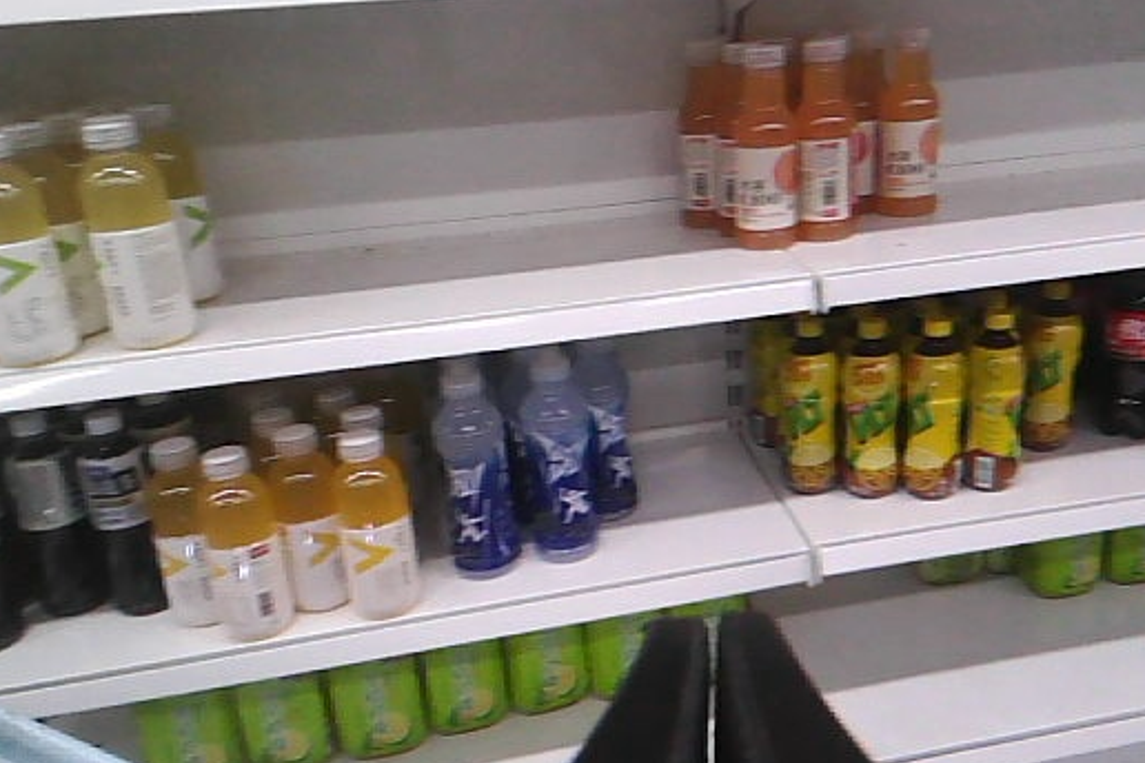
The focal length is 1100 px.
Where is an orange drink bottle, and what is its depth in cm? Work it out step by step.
Location: (908, 107)
Endpoints: (907, 216), (911, 30)
Size in pixels = √((911 - 907)² + (216 - 30)²) = 186 px
Real size ≈ 19.9 cm
Depth = focal length · real size / size in pixels = 1100 · 19.9 / 186 = 117.7 cm
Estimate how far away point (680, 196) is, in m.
1.296
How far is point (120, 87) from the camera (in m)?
1.137
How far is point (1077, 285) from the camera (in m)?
1.350
